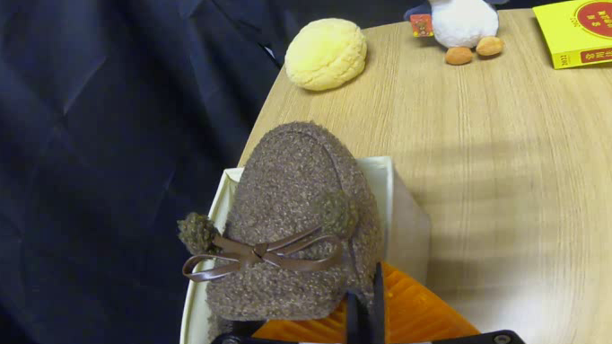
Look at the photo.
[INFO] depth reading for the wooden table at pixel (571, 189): 9.8 inches
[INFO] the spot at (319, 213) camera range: 5.5 inches
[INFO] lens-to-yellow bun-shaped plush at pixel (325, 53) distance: 18.4 inches
